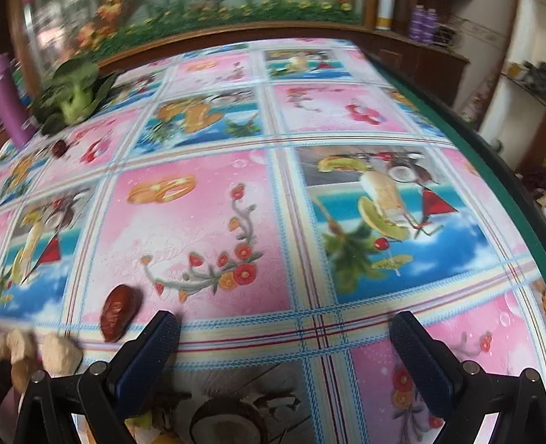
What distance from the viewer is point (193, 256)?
135mm

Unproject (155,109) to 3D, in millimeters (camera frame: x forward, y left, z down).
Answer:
(266, 144, -138)

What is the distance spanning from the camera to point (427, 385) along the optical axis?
6.5 centimetres

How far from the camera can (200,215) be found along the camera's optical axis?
154 mm

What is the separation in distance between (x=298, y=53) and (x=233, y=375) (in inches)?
17.58

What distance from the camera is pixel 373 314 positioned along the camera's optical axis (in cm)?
11.0

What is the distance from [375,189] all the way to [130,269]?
165 mm

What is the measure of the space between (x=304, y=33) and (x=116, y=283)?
123.9 cm

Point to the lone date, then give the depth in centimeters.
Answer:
(119, 306), 10.3 centimeters

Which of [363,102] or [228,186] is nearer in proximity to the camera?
[228,186]

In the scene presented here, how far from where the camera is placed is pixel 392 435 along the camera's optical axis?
7.2 cm

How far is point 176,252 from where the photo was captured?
13.7cm

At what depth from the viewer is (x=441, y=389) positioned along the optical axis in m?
0.055

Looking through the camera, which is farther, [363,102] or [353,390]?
[363,102]

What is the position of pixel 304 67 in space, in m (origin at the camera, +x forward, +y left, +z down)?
(0.336, -0.044, -0.237)

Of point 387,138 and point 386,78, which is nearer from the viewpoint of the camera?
point 387,138

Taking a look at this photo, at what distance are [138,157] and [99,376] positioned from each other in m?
0.189

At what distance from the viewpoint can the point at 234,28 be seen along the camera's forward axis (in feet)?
2.877
